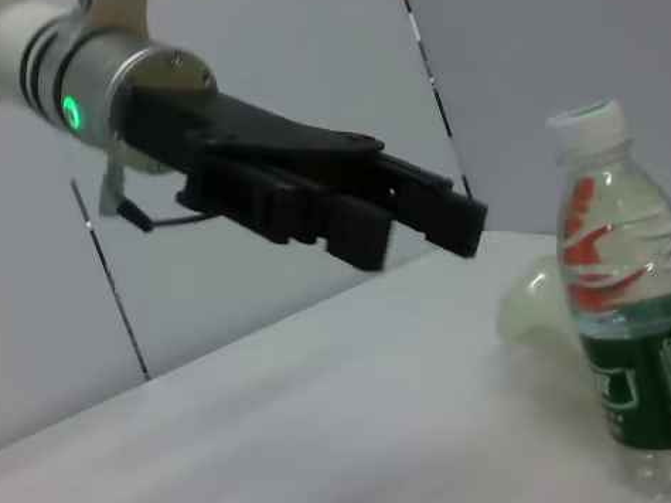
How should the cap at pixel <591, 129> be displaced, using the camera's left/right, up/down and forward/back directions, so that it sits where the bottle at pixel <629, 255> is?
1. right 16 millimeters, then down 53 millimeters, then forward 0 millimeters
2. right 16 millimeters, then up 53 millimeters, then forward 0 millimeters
1.
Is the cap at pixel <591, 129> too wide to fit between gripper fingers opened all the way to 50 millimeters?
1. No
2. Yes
1.
